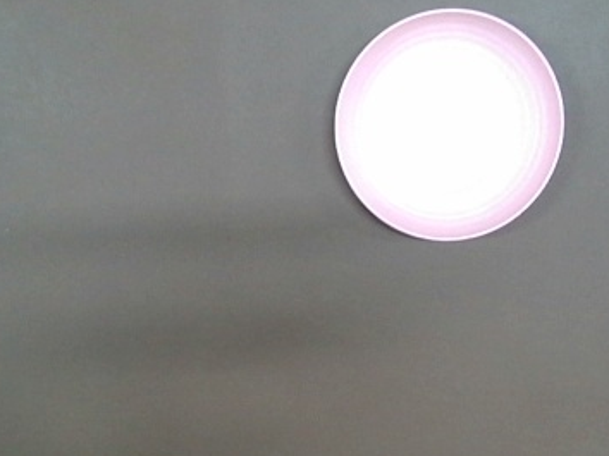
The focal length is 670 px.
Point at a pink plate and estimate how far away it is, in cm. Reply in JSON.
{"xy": [449, 102], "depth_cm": 58.2}
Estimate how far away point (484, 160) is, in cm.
59.1
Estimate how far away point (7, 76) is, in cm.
60.3
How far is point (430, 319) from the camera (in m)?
0.632
